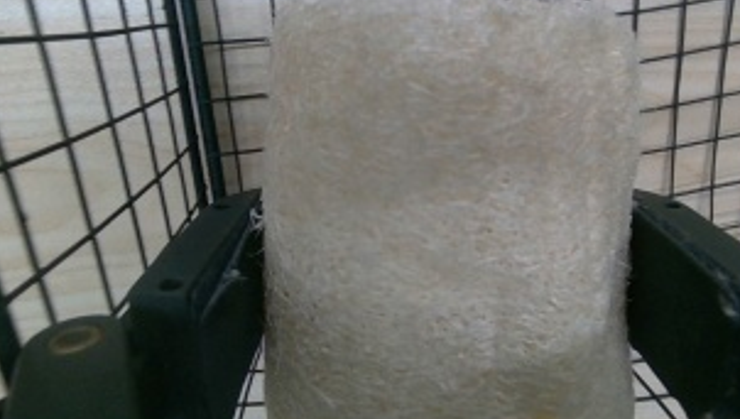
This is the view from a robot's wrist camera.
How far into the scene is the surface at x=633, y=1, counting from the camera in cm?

Around 12.9 centimeters

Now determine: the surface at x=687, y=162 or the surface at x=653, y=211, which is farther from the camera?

The surface at x=687, y=162

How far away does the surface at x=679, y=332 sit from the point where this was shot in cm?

Around 7.6 centimeters

